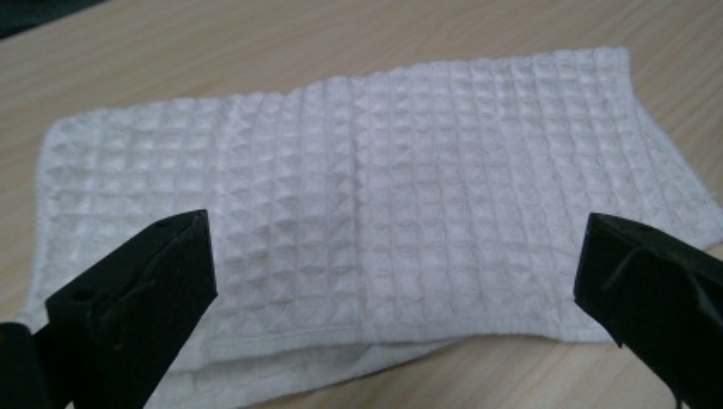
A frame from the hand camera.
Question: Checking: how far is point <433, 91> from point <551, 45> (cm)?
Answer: 8.9 centimeters

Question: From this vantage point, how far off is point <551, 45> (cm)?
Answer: 23.6 centimeters

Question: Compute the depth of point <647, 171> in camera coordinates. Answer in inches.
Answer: 7.4 inches

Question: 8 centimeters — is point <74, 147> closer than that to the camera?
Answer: no

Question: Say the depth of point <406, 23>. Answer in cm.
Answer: 24.8 centimeters

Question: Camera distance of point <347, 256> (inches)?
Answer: 6.6 inches

